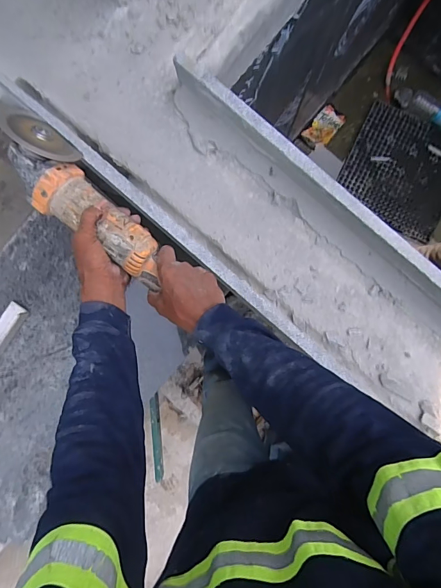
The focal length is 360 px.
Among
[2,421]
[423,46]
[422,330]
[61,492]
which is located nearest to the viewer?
[61,492]

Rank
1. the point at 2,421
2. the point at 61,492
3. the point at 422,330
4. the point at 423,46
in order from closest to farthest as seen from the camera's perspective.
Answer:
1. the point at 61,492
2. the point at 422,330
3. the point at 2,421
4. the point at 423,46

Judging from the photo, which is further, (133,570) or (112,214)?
(112,214)

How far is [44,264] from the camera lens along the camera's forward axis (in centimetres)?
85.4

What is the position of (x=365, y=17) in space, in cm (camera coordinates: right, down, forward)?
(43.9, -84.0, 109.9)

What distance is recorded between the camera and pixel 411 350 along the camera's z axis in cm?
56.5

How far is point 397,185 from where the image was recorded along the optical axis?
1.577 metres

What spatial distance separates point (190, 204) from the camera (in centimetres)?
57.6

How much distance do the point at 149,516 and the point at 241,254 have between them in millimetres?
1530

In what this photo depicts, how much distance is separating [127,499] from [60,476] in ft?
0.243

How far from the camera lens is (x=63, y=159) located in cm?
49.7

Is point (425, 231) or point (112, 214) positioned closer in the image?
point (112, 214)

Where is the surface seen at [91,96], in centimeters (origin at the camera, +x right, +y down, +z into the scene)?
(-20.5, -31.4, 57.5)

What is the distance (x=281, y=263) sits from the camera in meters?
0.573

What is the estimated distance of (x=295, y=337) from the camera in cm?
51.0

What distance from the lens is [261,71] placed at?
0.754 meters

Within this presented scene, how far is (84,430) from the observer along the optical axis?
376 mm

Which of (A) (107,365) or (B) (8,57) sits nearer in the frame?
(A) (107,365)

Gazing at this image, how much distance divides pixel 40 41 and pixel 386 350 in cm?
73.4

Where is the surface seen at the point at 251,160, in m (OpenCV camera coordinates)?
(0.049, -0.209, 0.567)

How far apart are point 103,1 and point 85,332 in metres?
0.521

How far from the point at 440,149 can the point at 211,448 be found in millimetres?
1589

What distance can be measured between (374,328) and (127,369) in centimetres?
37.9
